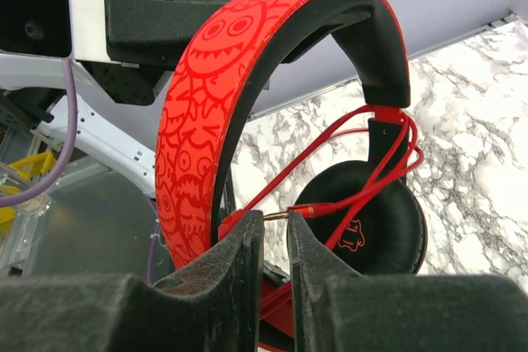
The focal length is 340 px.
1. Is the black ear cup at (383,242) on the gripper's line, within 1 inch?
No.
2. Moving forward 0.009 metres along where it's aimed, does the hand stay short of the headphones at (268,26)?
Yes.
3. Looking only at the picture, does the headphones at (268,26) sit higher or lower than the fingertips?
In the picture, the headphones at (268,26) appears higher than the fingertips.
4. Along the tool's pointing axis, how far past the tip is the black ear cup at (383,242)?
Estimated 15 millimetres.
